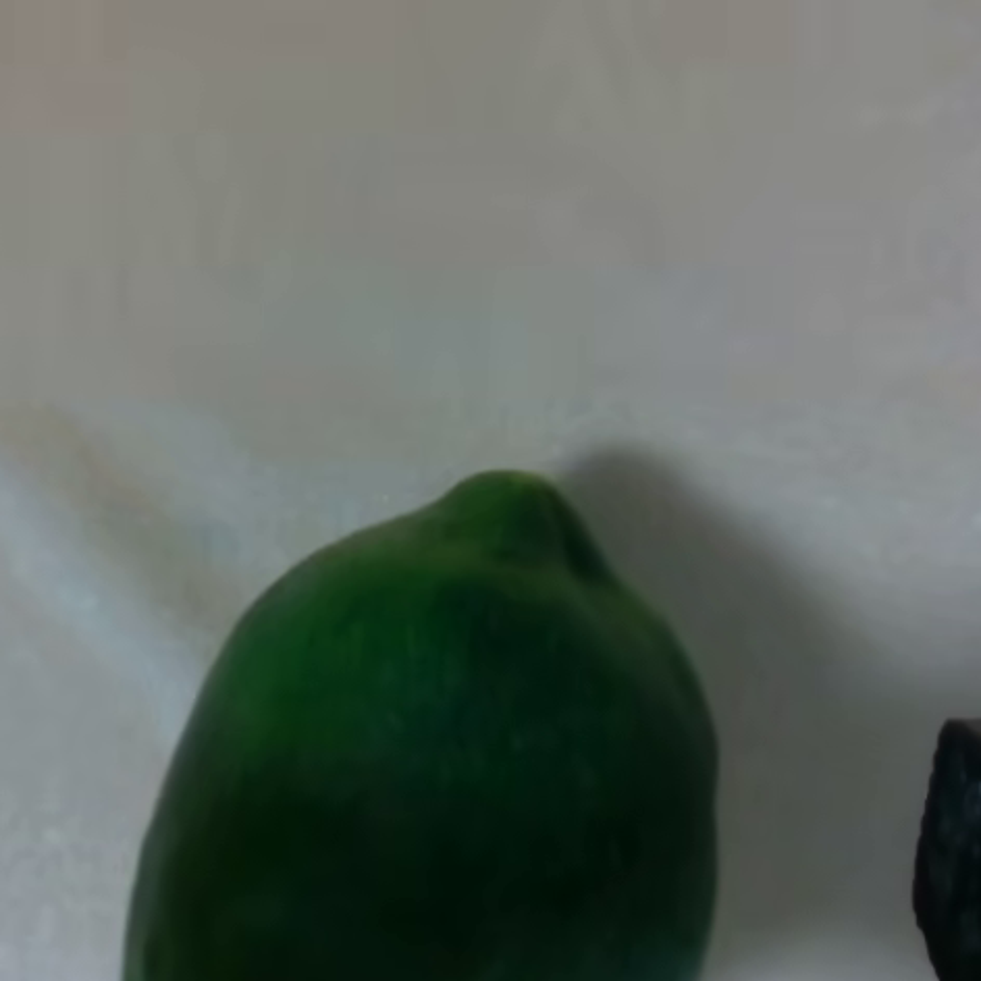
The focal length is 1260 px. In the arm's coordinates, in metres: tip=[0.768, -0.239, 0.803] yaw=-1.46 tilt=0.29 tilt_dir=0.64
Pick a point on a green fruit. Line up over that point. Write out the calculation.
Green fruit: at (439, 788)
Going straight down, the gripper lands at: (430, 792)
Error right in the picture ≈ 0.001 m
Error up in the picture ≈ 0.000 m
Picture right, in the arm's axes = (cos(yaw), sin(yaw)) = (cos(-1.46), sin(-1.46)) = (0.111, -0.994)
Picture up, in the arm's axes = (-sin(yaw), cos(yaw)) = (0.994, 0.111)
Move = error right × picture right + error up × picture up = 0.001 × (0.111, -0.994) + 0.000 × (0.994, 0.111) = (0.000, -0.001) m
Goal = tip + move = (0.768, -0.239) + (0.000, -0.001) = (0.768, -0.240) m
Length of the move = √(0.000² + (-0.001)²) = 0.001 m
Lined up before moving (within 0.02 m)? 0.001 < 0.02, so yes
